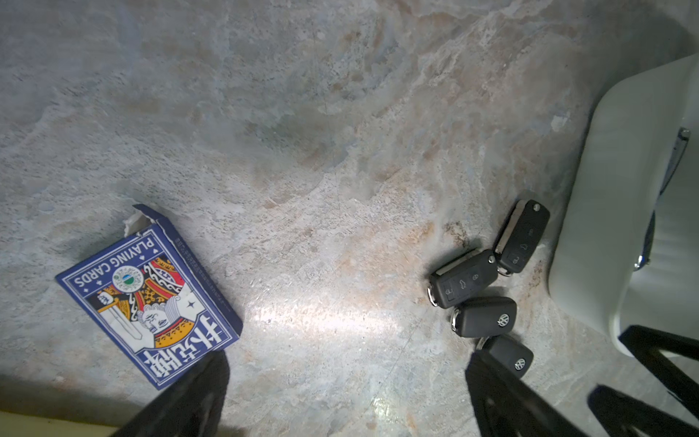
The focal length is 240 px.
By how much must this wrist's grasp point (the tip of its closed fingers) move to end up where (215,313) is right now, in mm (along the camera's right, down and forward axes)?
(-84, 5, 64)

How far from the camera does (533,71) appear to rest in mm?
211

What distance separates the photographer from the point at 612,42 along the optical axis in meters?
0.227

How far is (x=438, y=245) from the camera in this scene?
0.217m

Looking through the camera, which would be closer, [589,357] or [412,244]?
[412,244]

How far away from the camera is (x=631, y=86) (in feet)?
0.694

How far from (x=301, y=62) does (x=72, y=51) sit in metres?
0.126

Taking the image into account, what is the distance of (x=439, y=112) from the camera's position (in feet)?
0.644

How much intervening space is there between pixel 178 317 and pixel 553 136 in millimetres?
335

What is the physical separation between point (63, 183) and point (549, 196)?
1.241ft

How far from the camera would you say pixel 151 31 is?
0.143 metres

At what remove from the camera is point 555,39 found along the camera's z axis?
8.31 inches

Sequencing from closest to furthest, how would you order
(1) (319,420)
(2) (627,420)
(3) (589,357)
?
(2) (627,420) < (1) (319,420) < (3) (589,357)

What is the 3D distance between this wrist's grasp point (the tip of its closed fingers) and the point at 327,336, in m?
0.116

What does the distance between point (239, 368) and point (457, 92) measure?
266 millimetres

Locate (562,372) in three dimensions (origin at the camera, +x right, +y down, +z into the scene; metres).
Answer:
(0.257, 0.167, 0.289)

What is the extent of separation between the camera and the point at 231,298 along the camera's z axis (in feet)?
0.587

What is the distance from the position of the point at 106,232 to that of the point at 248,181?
3.55 inches

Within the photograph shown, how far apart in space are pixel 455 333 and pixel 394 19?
256 millimetres

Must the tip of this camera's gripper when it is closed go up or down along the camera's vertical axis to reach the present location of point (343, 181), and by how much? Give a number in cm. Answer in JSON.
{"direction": "up", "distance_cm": 7.9}

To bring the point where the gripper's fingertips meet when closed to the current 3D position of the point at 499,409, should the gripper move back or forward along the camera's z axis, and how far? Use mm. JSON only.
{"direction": "back", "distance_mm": 20}

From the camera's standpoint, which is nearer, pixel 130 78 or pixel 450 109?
pixel 130 78

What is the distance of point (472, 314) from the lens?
22.0 cm

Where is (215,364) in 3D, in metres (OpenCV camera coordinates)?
(-0.046, 0.047, 0.087)

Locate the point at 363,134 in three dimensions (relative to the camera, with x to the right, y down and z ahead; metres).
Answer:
(0.014, -0.061, 0.184)

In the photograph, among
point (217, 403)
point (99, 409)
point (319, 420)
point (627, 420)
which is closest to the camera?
point (217, 403)

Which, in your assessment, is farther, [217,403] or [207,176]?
[207,176]
